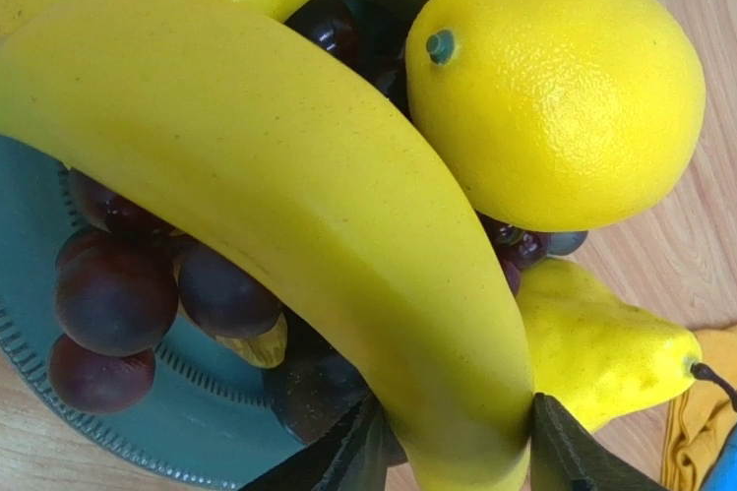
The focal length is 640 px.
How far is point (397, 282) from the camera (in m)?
0.102
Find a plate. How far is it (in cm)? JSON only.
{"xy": [201, 432], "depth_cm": 19.0}
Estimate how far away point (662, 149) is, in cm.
15.3
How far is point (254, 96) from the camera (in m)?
0.088
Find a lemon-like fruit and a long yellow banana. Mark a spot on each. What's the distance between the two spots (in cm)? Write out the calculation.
Lemon-like fruit: pixel (551, 56), depth ≈ 12.9 cm
Long yellow banana: pixel (153, 83), depth ≈ 8.6 cm
Gap in the image plane ≈ 6.4 cm
Depth gap = 12.9 - 8.6 = 4.3 cm
Distance = √(gap in the image plane² + depth gap²) = √(6.4² + 4.3²) = 7.7 cm
